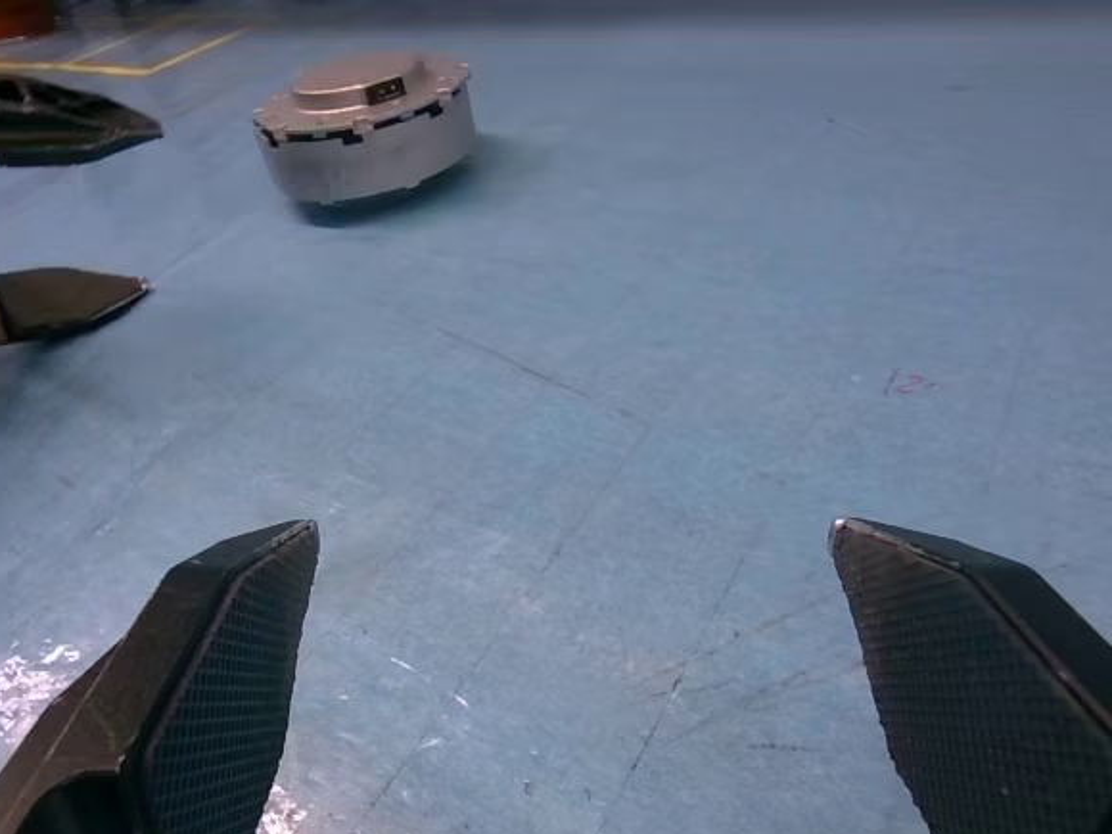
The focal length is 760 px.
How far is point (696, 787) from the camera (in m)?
0.132
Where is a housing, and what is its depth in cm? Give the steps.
Location: (365, 133)
Edges: (257, 144), (470, 112)
Span in pixels = √((470 − 257)² + (144 − 112)²) = 215 px
Real span ≈ 9.1 cm
Distance from the camera = focal length × real span / span in pixels = 760 × 9.1 / 215 = 32.2 cm
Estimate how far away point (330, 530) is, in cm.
19.5
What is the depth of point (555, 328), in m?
0.243
